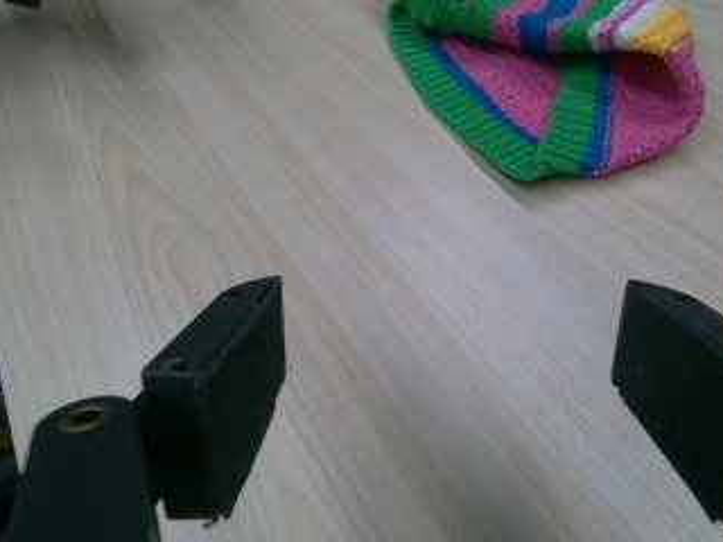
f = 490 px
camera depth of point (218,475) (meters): 0.069
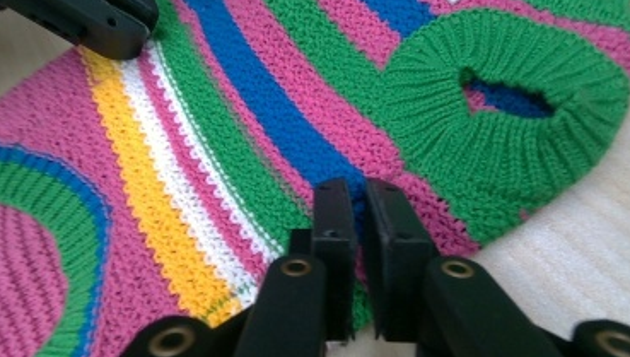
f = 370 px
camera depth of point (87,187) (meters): 0.123
